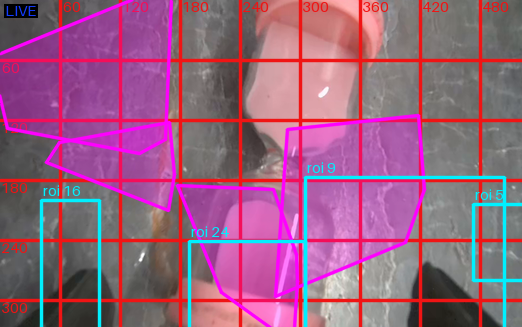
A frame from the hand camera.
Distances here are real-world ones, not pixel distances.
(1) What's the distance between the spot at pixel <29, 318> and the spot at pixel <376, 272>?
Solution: 0.111 metres
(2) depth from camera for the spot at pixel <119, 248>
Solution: 0.115 metres
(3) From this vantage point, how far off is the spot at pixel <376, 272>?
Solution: 0.134 metres
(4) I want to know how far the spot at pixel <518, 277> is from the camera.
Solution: 0.149 metres
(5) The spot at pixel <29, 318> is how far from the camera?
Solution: 0.069 metres
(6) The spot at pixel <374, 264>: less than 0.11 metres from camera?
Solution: No
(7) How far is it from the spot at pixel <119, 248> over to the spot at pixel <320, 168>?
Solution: 0.077 metres
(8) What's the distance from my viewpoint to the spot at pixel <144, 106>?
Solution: 0.129 metres
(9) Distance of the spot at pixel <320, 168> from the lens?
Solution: 0.139 metres
